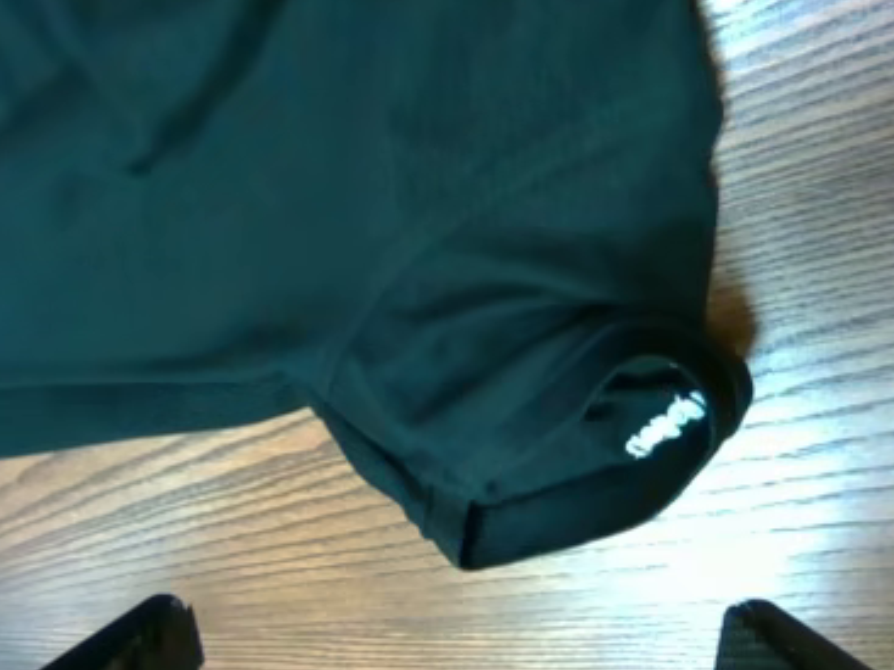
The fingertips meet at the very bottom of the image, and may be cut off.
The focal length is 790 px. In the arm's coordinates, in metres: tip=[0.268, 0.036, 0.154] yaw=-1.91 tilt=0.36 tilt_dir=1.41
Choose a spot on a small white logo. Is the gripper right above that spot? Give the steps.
Small white logo: pixel (688, 410)
Spot straight below the gripper: (650, 227)
Error right in the image ~ 0.019 m
Error up in the image ~ -0.048 m
Image right, in the arm's axes = (cos(yaw), sin(yaw)) = (cos(-1.91), sin(-1.91)) = (-0.333, -0.943)
Image up, in the arm's axes = (-sin(yaw), cos(yaw)) = (0.943, -0.333)
Move = error right * image right + error up * image up = 0.019 * (-0.333, -0.943) + (-0.048) * (0.943, -0.333) = (-0.052, -0.002) m
Target = tip + move = (0.268, 0.036) + (-0.052, -0.002) = (0.216, 0.034) m
Length of the move = sqrt((-0.052)**2 + (-0.002)**2) = 0.052 m
Lined up (within 0.02 m)? 0.052 >= 0.02, so no
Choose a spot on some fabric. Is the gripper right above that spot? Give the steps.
Fabric: pixel (152, 174)
Spot straight below the gripper: (650, 227)
Error right in the image ~ -0.174 m
Error up in the image ~ -0.002 m
Image right, in the arm's axes = (cos(yaw), sin(yaw)) = (cos(-1.91), sin(-1.91)) = (-0.333, -0.943)
Image up, in the arm's axes = (-sin(yaw), cos(yaw)) = (0.943, -0.333)
Move = error right * image right + error up * image up = -0.174 * (-0.333, -0.943) + (-0.002) * (0.943, -0.333) = (0.056, 0.165) m
Target = tip + move = (0.268, 0.036) + (0.056, 0.165) = (0.324, 0.201) m
Length of the move = sqrt(0.056**2 + 0.165**2) = 0.174 m
Lined up (within 0.02 m)? 0.174 >= 0.02, so no
